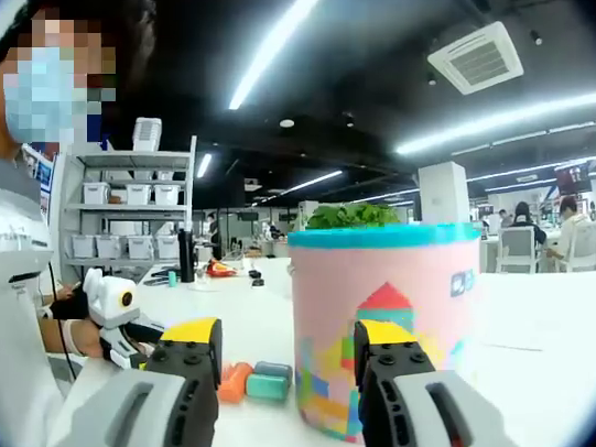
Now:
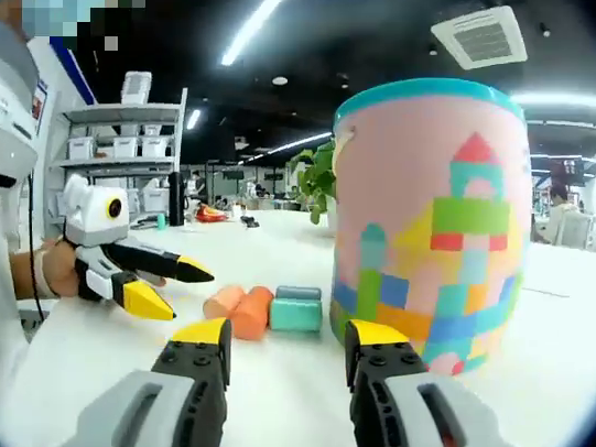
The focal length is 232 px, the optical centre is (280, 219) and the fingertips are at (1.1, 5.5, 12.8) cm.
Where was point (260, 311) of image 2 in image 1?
[239, 384]
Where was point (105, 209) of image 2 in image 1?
[119, 300]
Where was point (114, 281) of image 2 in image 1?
[131, 359]
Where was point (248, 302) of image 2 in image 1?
[232, 375]
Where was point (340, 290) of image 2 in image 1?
[296, 375]
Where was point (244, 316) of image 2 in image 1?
[226, 389]
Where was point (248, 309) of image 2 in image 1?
[230, 382]
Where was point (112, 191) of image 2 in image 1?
[124, 284]
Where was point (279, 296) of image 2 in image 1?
[256, 372]
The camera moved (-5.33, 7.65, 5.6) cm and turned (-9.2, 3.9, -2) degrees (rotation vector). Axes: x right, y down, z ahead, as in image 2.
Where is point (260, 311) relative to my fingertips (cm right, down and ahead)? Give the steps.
In image 1: (239, 384)
Lens distortion: too large to triangulate
Depth ~ 18.3 cm
Right of the camera ~ -1.7 cm
Down from the camera ~ 7.8 cm
From the fingertips = (right, down, depth) - fingertips = (-1.7, 7.8, 18.3) - (1.1, 5.5, 12.8) = (-2.8, 2.3, 5.5) cm
Is that point where the fingertips would close? no
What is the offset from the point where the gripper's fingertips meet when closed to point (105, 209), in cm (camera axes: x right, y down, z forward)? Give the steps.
In image 1: (119, 300)
Lens distortion: too large to triangulate
Depth ~ 20.2 cm
Right of the camera ~ -19.4 cm
Down from the camera ~ -1.0 cm
From the fingertips = (right, down, depth) - fingertips = (-19.4, -1.0, 20.2) - (1.1, 5.5, 12.8) = (-20.5, -6.5, 7.4) cm
Is that point where the fingertips would close? no
